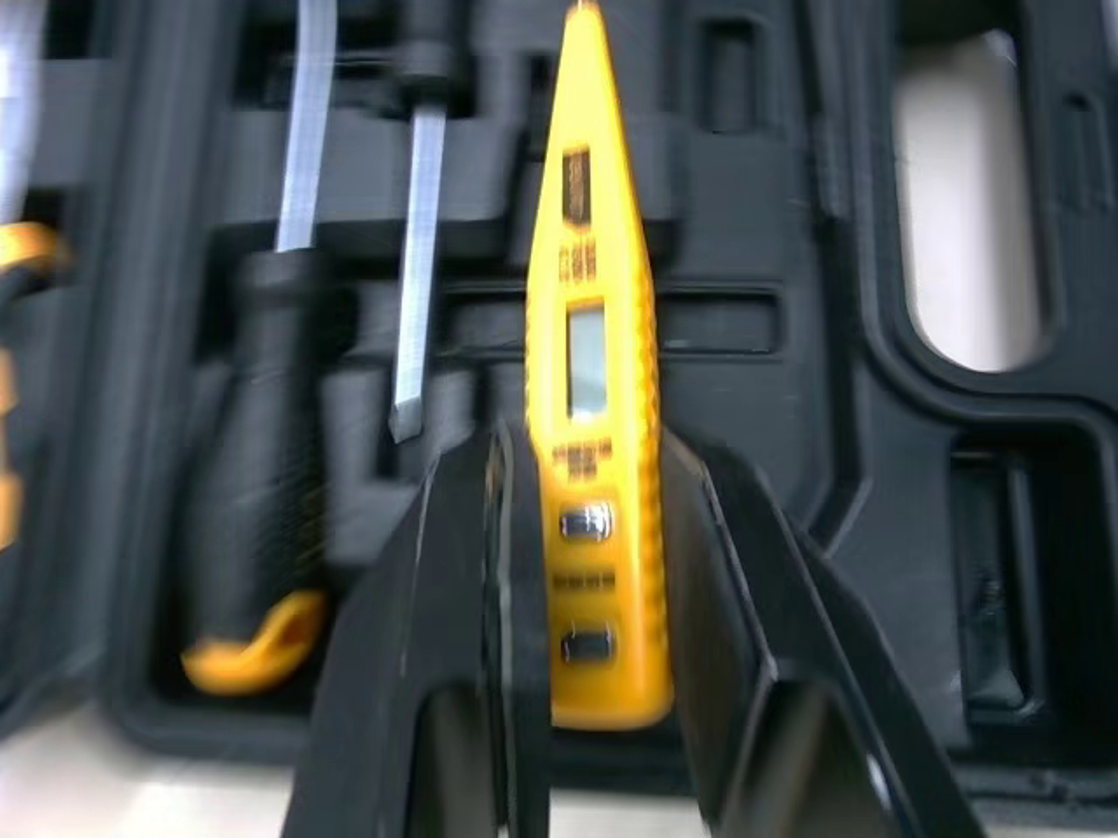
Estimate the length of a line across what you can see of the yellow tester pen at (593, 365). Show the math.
Actual size ≈ 1.8 cm
Edge pixels: (526, 369), (655, 363)
Size in the image = √((655 − 526)² + (369 − 363)²) = 129 px
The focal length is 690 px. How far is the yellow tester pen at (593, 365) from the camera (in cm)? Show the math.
Depth = focal length × actual size ÷ size in the image = 690 × 1.8 ÷ 129 = 9.6 cm
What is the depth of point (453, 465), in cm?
7.9
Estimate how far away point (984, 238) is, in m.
0.148
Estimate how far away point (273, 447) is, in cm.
11.8
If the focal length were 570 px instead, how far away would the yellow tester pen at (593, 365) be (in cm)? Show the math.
Depth = focal length × actual size ÷ size in the image = 570 × 1.8 ÷ 129 = 8.0 cm
